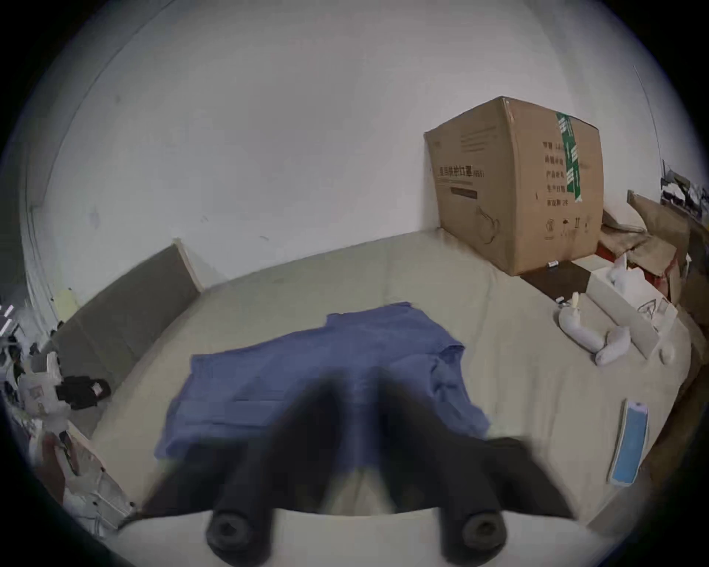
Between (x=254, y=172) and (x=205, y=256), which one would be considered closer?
(x=254, y=172)

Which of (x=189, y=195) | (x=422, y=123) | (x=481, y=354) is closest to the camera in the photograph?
(x=481, y=354)

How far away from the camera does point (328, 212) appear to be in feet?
3.288

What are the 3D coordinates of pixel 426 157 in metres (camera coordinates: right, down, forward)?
(0.356, -0.629, 0.879)

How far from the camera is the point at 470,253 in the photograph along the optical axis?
68.7 cm

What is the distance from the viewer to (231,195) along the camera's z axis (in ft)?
3.036

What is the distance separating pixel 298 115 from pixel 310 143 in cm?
16.5

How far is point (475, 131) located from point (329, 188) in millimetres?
692

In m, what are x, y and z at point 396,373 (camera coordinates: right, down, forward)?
(0.067, 0.144, 0.316)

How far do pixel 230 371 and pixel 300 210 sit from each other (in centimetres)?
81.2

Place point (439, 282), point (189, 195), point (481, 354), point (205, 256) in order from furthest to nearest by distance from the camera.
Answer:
1. point (205, 256)
2. point (189, 195)
3. point (439, 282)
4. point (481, 354)

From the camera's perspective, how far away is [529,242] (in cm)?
45.3

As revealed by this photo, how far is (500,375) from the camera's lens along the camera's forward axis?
0.274m

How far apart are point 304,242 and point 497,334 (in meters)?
0.959

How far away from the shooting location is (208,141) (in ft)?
2.517

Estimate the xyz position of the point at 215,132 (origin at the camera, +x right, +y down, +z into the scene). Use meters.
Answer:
(-0.730, -0.798, 0.750)

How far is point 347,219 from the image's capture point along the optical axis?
102.1cm

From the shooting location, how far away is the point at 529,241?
45.1 cm

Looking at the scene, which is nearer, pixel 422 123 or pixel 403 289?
pixel 403 289

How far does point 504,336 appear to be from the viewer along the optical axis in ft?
1.111

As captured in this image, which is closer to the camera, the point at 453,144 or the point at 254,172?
the point at 453,144

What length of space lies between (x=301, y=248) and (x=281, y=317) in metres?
0.557

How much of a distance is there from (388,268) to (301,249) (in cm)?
55.4
